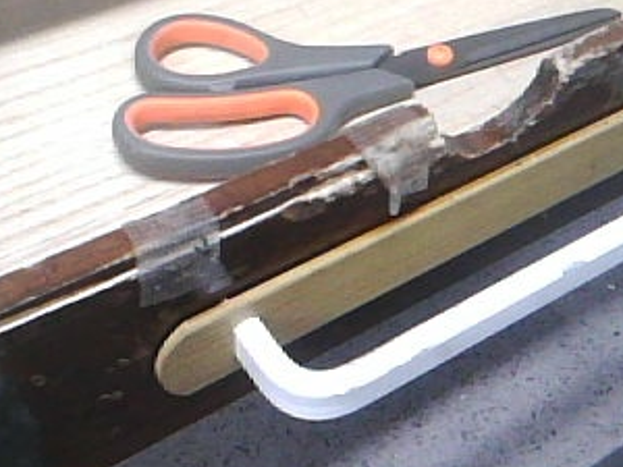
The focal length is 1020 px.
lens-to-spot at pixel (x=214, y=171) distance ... 327 mm
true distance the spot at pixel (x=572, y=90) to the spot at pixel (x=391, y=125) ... 56 mm
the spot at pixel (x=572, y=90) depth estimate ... 271 mm
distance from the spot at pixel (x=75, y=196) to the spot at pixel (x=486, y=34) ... 159 mm
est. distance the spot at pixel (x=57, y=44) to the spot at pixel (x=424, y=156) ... 181 mm
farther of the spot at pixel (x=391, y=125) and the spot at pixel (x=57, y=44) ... the spot at pixel (x=57, y=44)
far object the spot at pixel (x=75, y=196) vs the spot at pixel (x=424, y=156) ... the spot at pixel (x=75, y=196)
